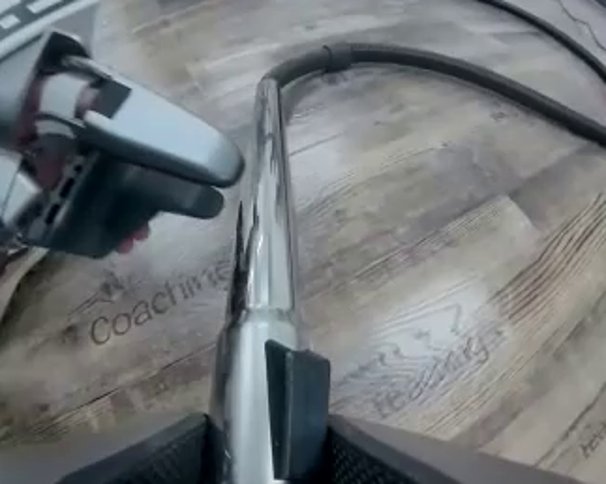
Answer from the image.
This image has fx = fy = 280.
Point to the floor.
<473, 317>
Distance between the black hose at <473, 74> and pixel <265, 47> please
around 0.409 metres
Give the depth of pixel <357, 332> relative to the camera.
around 0.281 metres
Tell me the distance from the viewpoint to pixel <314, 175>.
around 0.376 metres
